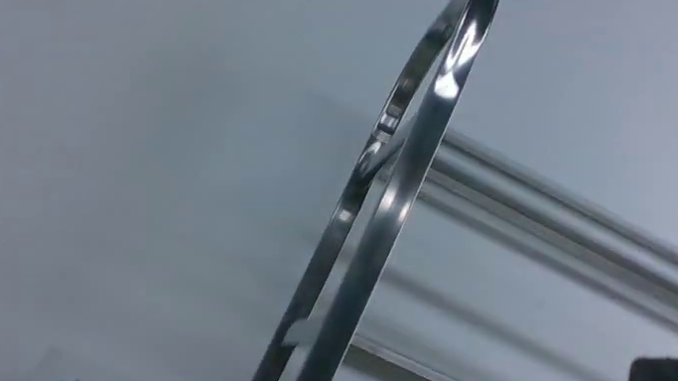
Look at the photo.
Question: the camera and the surface at [277, 137] more than 0.53 m apart?
a. No
b. Yes
Answer: a

Question: Camera distance of the surface at [500, 349]?
a. 0.384 m
b. 0.601 m
Answer: a

Question: Report the depth value at the surface at [502, 279].
a. 0.388 m
b. 0.214 m
Answer: a

